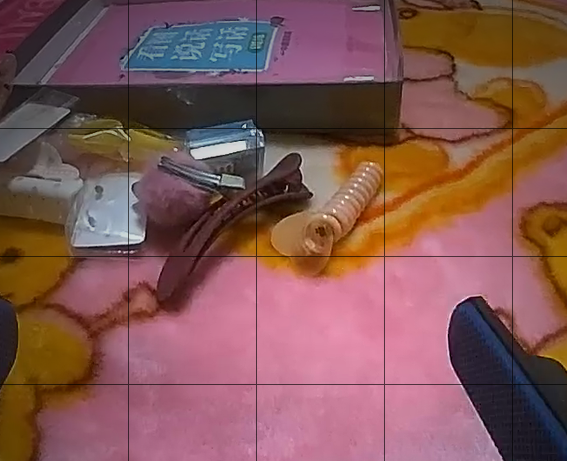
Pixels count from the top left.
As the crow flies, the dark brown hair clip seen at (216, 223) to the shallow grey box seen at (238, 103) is 107 millimetres.
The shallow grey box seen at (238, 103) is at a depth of 331 millimetres.
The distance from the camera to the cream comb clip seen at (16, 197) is 283 millimetres.
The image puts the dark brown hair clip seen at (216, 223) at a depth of 257 millimetres.
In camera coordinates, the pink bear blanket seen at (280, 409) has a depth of 223 millimetres.
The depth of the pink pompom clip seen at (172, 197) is 262 millimetres.
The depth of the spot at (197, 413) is 224 millimetres.
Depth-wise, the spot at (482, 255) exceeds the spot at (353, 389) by 41 millimetres.
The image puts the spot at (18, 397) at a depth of 231 millimetres.
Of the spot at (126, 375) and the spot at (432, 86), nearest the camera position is the spot at (126, 375).
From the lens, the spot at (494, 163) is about 319 millimetres away.
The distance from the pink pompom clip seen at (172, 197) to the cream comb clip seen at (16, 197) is 102 millimetres.
